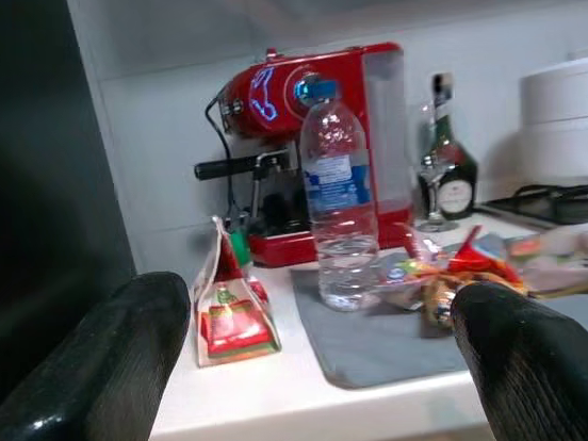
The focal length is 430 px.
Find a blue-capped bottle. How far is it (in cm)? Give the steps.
Pixel: (335, 158)
Endpoints: (324, 82), (356, 309)
Apparent size = √((356 - 324)² + (309 - 82)²) = 229 px
Physical size ≈ 21.2 cm
Depth = focal length · physical size / apparent size = 430 · 21.2 / 229 = 39.8 cm
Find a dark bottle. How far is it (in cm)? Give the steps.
Pixel: (456, 197)
Endpoints: (437, 75), (463, 217)
Apparent size = √((463 - 437)² + (217 - 75)²) = 144 px
Physical size ≈ 24.3 cm
Depth = focal length · physical size / apparent size = 430 · 24.3 / 144 = 72.6 cm
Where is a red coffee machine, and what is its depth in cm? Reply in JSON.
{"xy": [264, 102], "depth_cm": 57.0}
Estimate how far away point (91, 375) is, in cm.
6.0
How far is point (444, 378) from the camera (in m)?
0.29
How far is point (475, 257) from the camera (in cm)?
35.1
